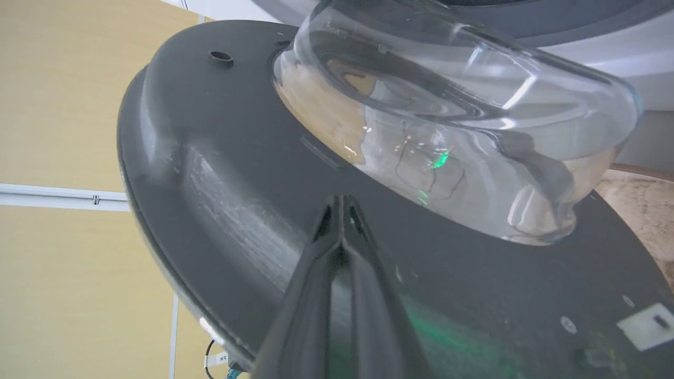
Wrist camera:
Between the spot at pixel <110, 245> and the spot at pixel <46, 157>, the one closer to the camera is the spot at pixel <46, 157>.
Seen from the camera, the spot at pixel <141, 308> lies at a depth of one hundred nine centimetres.
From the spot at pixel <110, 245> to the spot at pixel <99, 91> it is fifty-eight centimetres.
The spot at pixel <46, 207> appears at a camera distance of eighty-seven centimetres.
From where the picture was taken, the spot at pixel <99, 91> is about eighty-five centimetres away.
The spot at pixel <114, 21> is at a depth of eighty-one centimetres.
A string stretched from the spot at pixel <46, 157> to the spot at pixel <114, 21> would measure fifty-one centimetres.
